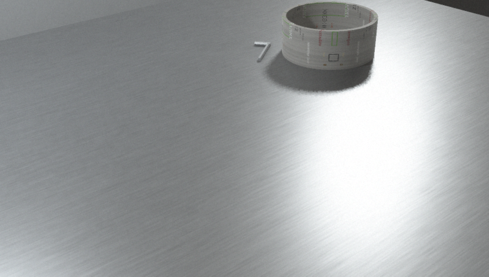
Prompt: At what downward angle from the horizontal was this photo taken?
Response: 29°

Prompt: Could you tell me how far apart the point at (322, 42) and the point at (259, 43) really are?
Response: 0.116m

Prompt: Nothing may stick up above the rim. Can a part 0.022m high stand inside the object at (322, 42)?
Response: yes

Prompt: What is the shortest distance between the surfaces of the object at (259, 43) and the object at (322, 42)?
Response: 0.018m

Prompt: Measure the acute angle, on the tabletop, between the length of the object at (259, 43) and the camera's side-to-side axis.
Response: 75°

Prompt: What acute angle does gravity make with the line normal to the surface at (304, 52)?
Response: 89°

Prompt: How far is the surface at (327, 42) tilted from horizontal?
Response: 89°

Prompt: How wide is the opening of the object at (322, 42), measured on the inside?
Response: 0.109m

